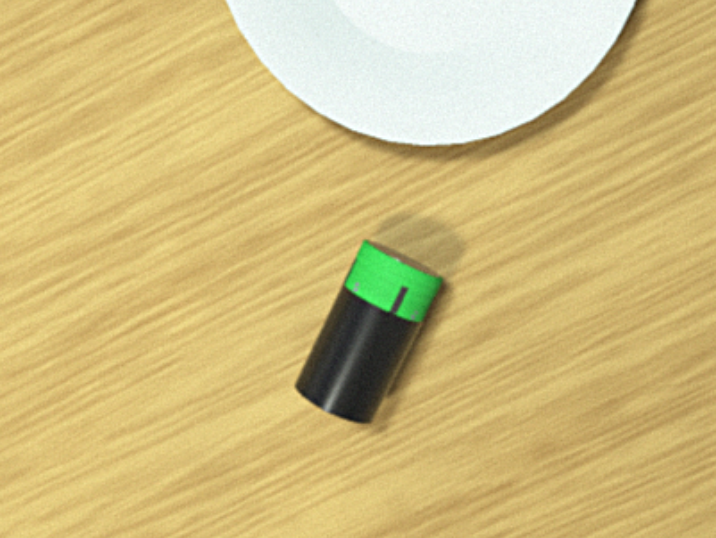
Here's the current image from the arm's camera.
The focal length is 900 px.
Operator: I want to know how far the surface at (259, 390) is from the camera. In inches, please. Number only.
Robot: 14.1
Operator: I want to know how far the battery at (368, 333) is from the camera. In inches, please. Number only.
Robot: 12.6
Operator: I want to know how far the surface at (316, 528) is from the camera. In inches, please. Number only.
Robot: 14.4
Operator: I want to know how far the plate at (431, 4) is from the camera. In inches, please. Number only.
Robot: 13.2
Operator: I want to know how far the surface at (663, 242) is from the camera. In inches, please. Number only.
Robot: 13.6
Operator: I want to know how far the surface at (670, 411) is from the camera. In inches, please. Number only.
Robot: 13.9
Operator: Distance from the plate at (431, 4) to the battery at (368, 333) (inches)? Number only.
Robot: 4.8
